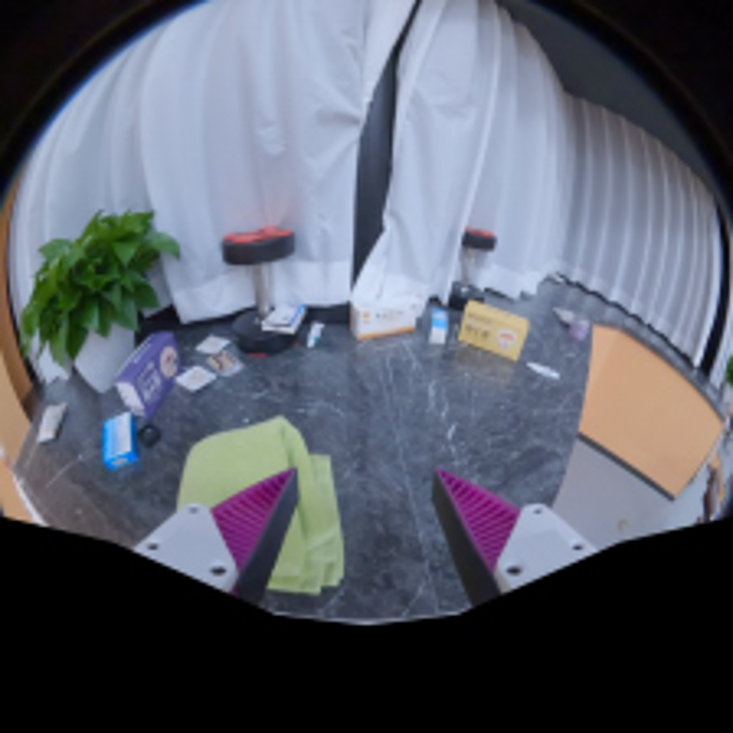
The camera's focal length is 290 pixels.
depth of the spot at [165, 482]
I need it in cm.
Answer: Depth: 34cm.
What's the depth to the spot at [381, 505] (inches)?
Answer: 14in, roughly.
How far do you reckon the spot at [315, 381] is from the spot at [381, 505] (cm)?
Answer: They're about 29cm apart.
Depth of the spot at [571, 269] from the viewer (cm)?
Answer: It's roughly 157cm from the lens.
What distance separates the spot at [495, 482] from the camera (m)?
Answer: That's 0.39m.
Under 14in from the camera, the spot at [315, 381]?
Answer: nope
